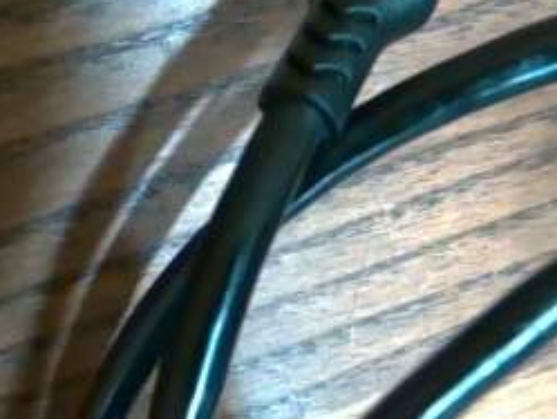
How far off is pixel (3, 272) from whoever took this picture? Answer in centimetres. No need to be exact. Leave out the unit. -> 7
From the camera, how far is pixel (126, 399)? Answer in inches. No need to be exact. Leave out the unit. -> 3
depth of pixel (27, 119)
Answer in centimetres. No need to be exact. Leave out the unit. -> 7
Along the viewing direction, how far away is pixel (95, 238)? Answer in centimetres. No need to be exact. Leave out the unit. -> 8
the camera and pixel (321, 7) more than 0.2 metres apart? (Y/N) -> N
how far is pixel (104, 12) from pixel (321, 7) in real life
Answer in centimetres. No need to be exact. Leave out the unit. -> 2
